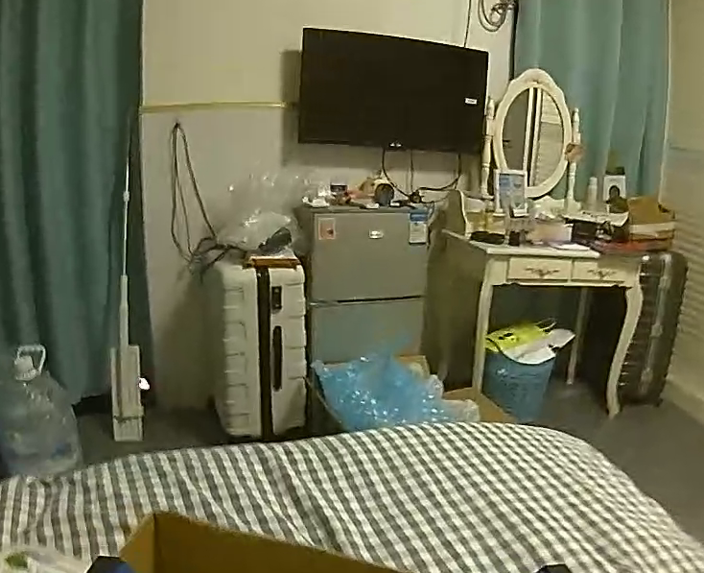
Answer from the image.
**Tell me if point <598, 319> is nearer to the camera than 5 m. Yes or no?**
Yes.

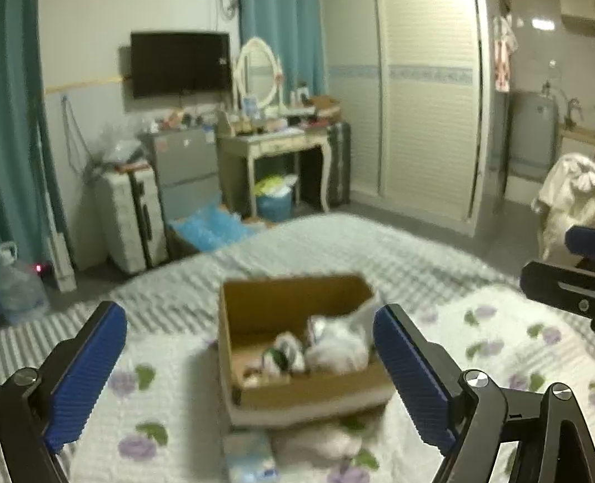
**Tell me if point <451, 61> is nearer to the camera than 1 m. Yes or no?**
No.

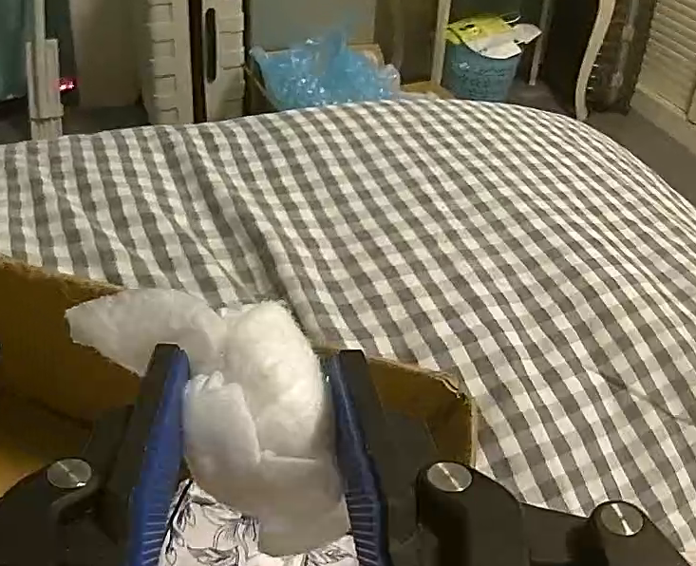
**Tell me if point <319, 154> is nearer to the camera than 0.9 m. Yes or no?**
Yes.

